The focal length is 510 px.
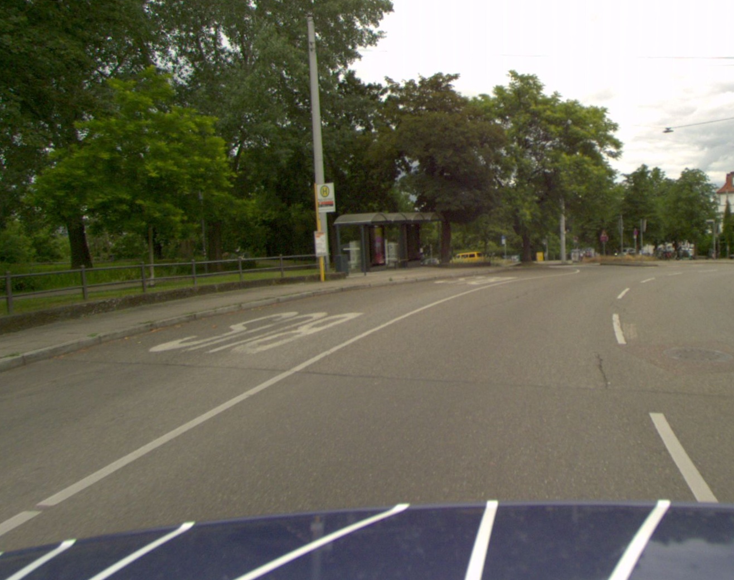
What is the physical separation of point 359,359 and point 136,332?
480 centimetres

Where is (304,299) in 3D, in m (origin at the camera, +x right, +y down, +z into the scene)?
(-1.50, 0.22, 14.64)

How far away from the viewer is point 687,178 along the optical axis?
43052 millimetres

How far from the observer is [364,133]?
1197 inches

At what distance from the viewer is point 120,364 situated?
333 inches

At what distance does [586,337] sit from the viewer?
832 cm

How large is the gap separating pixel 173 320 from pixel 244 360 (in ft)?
12.7

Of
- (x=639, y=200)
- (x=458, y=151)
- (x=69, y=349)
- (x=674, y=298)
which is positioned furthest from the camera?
(x=639, y=200)

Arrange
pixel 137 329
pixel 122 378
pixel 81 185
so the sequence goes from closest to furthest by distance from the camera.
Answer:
1. pixel 122 378
2. pixel 137 329
3. pixel 81 185

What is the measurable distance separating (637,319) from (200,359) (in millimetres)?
8105

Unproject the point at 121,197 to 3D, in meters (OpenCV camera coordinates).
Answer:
(-6.90, -2.82, 17.06)

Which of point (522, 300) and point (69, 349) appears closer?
point (69, 349)

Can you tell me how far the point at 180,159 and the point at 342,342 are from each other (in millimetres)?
12032

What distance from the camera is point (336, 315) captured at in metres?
12.2

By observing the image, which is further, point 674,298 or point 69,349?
point 674,298

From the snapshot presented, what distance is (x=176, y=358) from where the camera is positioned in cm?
867

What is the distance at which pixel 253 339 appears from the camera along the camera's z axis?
32.2ft

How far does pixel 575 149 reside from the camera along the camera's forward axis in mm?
30576

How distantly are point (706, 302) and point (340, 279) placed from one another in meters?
12.7

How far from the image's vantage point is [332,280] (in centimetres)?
1967

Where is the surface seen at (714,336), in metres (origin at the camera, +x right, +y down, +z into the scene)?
(6.07, 0.87, 7.81)

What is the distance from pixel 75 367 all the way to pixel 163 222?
9.58 metres

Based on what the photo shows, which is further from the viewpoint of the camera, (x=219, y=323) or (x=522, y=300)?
(x=522, y=300)
